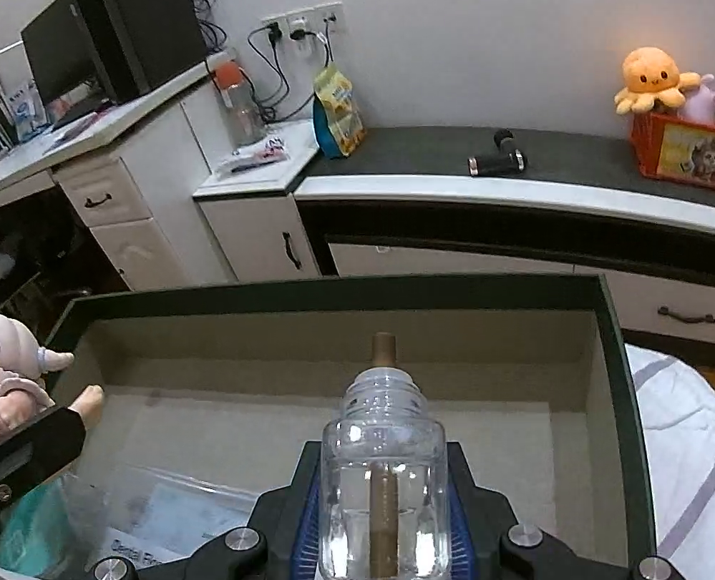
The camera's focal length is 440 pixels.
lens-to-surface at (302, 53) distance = 111.0 centimeters.
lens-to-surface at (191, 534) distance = 13.2 centimeters.
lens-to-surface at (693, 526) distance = 11.5 centimeters.
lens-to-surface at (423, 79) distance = 107.4 centimeters.
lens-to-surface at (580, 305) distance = 16.1 centimeters.
